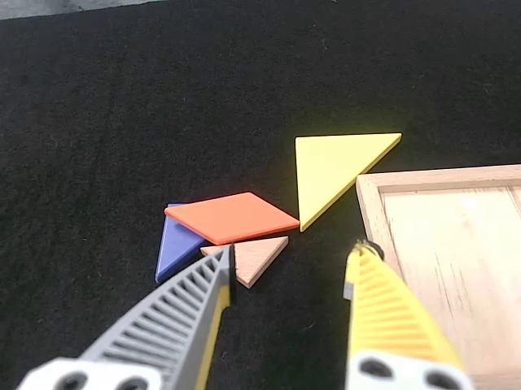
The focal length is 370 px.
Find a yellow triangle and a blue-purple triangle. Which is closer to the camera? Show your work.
Yellow triangle: at (330, 160), depth ≈ 23.1 cm
Blue-purple triangle: at (181, 243), depth ≈ 20.2 cm
Comparison: 20.2 < 23.1
Answer: blue-purple triangle
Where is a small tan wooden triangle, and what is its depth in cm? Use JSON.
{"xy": [254, 255], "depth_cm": 19.6}
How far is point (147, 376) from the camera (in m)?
0.070
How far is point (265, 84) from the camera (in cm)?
28.9
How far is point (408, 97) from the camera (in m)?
0.258
